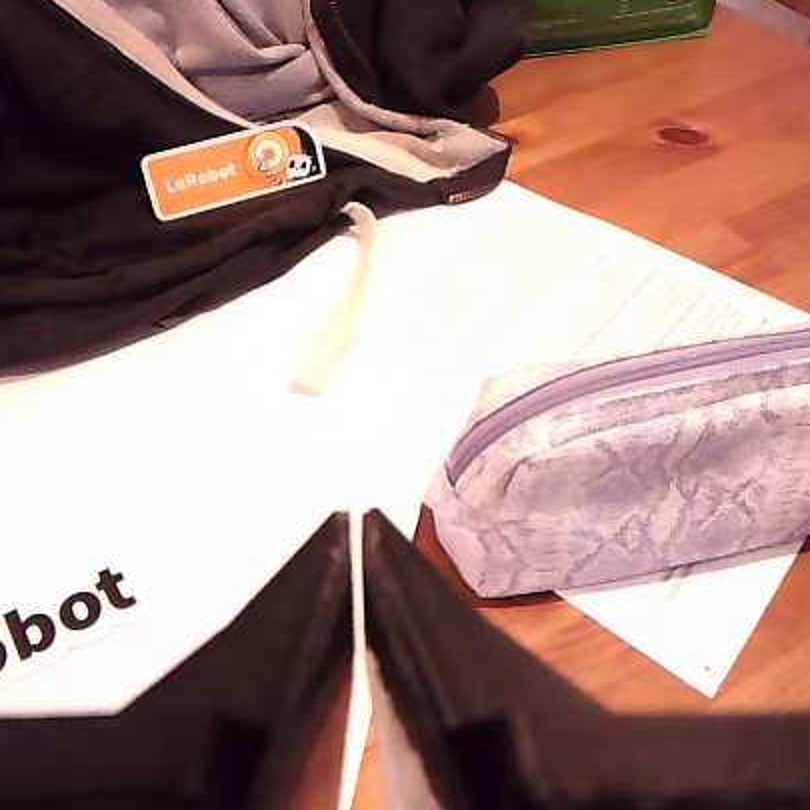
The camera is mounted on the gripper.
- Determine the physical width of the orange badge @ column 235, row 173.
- Approximately 3.7 centimeters.
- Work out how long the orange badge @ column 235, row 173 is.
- Approximately 10.1 centimeters.
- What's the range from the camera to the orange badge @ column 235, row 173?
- Approximately 49.6 centimeters.
